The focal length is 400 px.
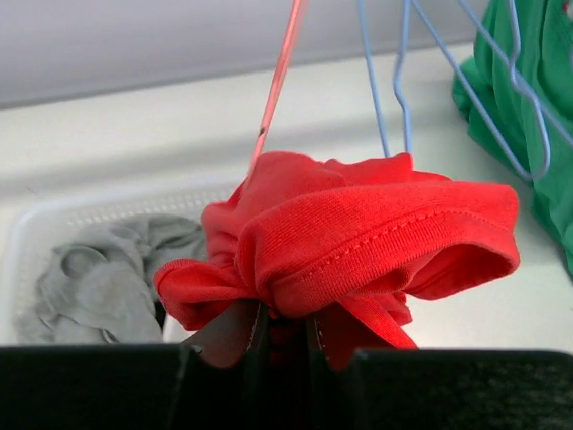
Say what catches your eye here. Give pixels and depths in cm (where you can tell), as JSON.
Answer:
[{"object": "white basket", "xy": [30, 233], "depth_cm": 45.3}, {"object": "empty pink hanger", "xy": [282, 72]}]

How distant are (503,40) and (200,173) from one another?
0.464 m

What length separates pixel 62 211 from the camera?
464mm

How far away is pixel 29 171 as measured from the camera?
0.609 metres

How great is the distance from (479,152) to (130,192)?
21.05 inches

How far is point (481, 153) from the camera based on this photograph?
0.640m

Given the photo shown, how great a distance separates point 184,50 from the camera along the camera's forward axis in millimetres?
686

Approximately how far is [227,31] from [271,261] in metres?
0.663

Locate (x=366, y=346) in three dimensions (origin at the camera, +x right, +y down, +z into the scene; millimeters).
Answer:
(16, 26, 76)

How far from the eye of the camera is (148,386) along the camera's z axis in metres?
0.032

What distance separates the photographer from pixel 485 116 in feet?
2.048

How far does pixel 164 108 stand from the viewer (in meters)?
0.677

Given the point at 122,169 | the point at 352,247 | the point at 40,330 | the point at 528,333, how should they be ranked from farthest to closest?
the point at 122,169
the point at 528,333
the point at 40,330
the point at 352,247

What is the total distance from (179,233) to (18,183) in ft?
0.989

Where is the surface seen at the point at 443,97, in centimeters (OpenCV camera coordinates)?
(27.9, -20.9, 69.9)

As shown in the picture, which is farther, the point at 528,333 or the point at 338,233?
the point at 528,333

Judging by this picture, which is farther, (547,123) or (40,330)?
(547,123)

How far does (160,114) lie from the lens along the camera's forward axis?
670 mm
